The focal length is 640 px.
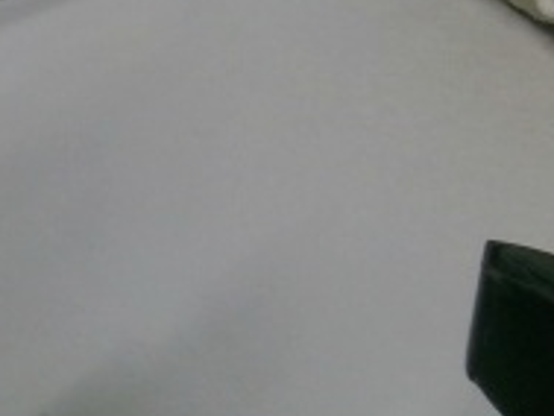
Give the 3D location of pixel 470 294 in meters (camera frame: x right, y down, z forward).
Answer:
(0.050, 0.023, 0.181)

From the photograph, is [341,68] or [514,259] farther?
[341,68]

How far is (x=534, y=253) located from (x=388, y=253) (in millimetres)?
89

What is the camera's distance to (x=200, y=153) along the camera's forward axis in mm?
189

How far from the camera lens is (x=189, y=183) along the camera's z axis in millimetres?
181

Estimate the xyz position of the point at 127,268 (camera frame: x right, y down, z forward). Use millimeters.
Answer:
(-38, 15, 158)

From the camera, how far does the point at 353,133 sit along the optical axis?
0.210 meters

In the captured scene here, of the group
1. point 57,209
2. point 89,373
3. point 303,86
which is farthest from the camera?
point 303,86

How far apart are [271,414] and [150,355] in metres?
0.030

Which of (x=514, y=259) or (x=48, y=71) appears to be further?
(x=48, y=71)

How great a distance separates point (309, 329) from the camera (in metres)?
0.161

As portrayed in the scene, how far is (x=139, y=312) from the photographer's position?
15.1 cm

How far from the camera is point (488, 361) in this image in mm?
97

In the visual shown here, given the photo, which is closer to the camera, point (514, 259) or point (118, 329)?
point (514, 259)

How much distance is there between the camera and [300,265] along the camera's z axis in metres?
0.173

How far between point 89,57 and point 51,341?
10.4 cm

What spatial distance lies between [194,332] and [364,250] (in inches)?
2.18

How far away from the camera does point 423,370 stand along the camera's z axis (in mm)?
163

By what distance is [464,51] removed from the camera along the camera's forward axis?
254 mm

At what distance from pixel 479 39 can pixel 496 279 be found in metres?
0.187

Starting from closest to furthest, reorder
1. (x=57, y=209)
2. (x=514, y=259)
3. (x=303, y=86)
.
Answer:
1. (x=514, y=259)
2. (x=57, y=209)
3. (x=303, y=86)

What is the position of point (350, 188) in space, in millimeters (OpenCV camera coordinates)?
(20, -5, 195)
